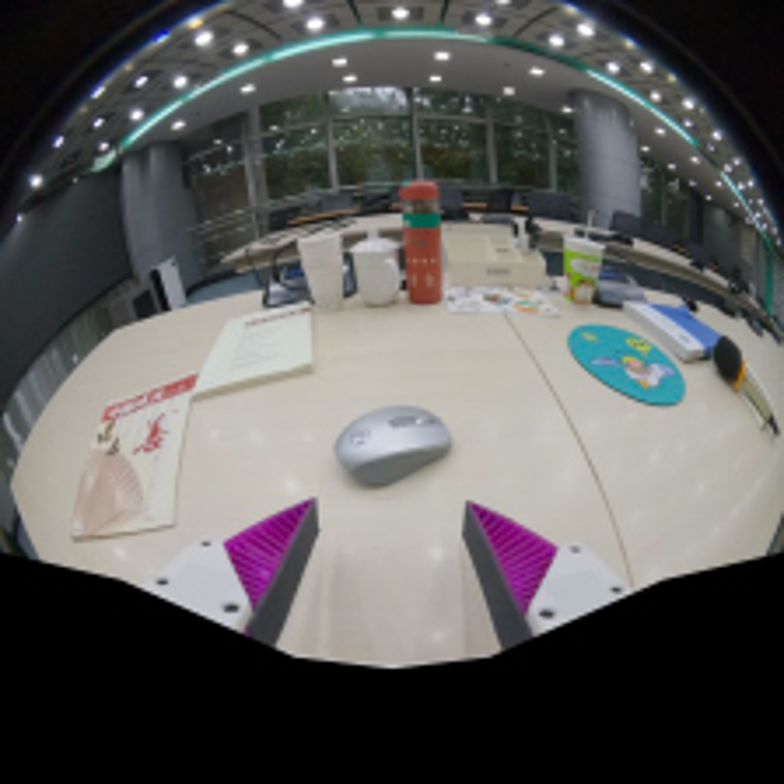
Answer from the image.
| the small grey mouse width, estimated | 0.087 m |
